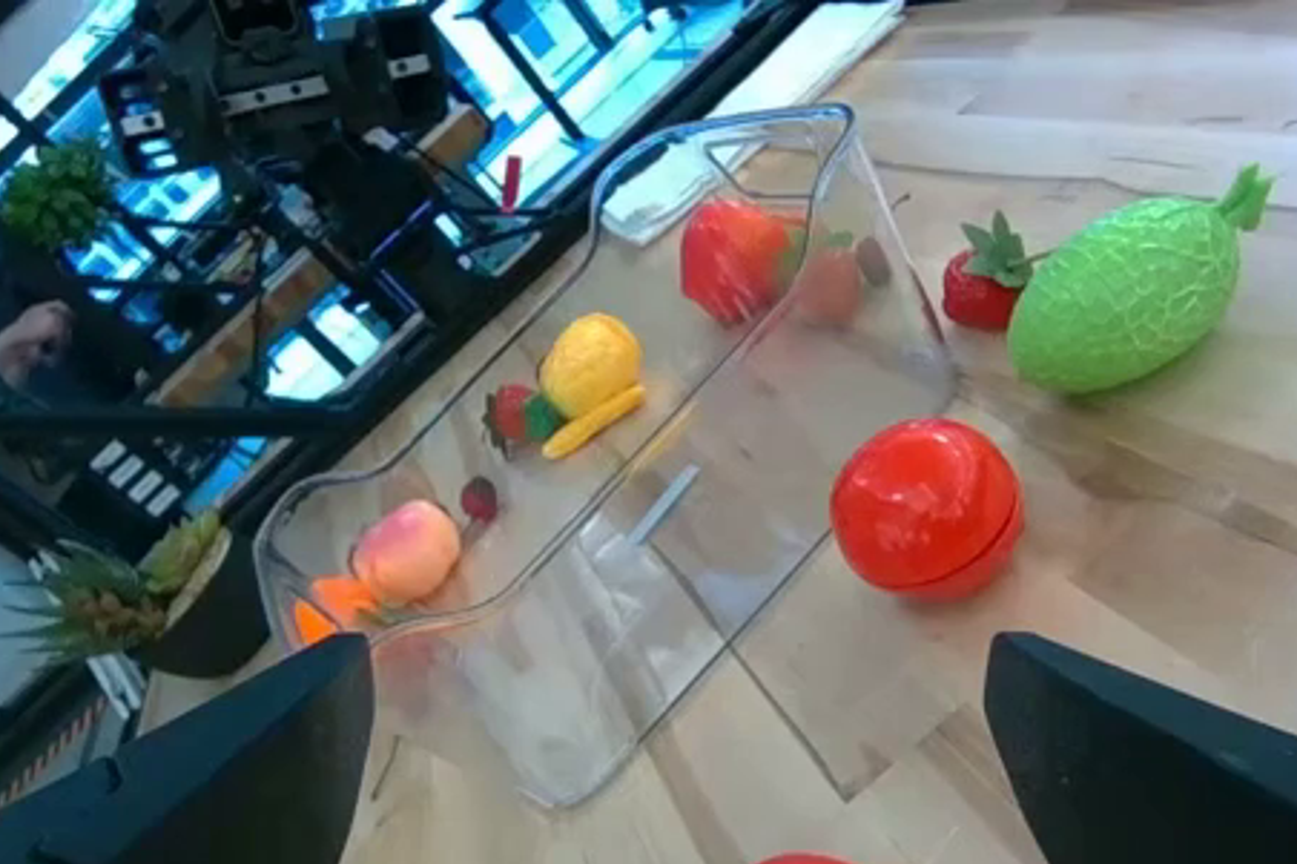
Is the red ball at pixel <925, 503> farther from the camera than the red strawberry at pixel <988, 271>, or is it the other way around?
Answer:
red strawberry
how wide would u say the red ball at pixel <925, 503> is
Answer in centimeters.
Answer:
5.3
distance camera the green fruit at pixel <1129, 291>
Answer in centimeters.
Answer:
26.3
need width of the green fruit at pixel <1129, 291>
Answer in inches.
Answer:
1.8
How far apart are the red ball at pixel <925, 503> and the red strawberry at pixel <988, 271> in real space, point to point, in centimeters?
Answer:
11.8
